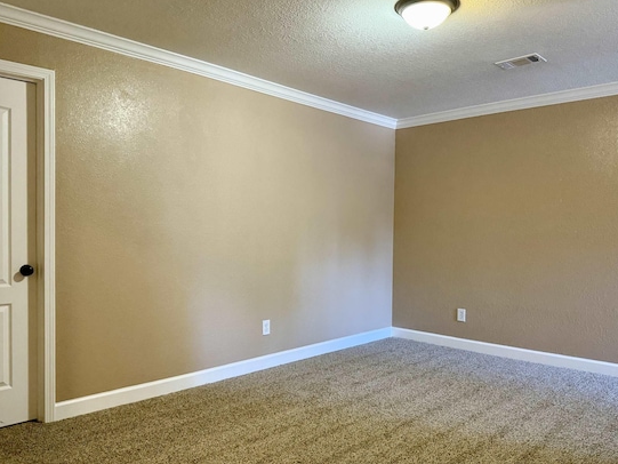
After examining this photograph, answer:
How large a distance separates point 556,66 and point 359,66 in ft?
4.79

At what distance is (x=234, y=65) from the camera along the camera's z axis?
3.73 meters

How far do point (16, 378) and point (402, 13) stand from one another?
310cm

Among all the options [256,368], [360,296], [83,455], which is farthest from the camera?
[360,296]

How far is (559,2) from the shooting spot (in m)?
2.60

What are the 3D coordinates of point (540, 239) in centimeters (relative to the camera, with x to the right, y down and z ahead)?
(214, 7, 444)

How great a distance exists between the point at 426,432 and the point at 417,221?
112 inches

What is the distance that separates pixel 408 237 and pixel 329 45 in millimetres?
2684

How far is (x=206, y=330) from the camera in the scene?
12.4 feet

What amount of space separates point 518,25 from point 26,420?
3.80 meters

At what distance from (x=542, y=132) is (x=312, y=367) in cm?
298

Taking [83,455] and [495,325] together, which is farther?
[495,325]

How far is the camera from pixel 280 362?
429 centimetres

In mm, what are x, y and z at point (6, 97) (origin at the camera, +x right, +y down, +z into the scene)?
(-1770, -784, 2929)

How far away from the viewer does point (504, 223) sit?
15.3 feet

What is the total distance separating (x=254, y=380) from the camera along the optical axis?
3858 mm

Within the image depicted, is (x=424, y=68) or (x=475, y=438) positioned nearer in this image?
(x=475, y=438)

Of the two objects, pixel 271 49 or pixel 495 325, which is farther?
pixel 495 325

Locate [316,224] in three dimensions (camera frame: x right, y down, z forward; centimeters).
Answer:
(8, -7, 465)

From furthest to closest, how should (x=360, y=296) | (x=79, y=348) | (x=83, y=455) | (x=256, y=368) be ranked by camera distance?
(x=360, y=296)
(x=256, y=368)
(x=79, y=348)
(x=83, y=455)

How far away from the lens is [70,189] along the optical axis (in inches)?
122

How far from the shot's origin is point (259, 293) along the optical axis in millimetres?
4150

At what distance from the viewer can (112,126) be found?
3.27m
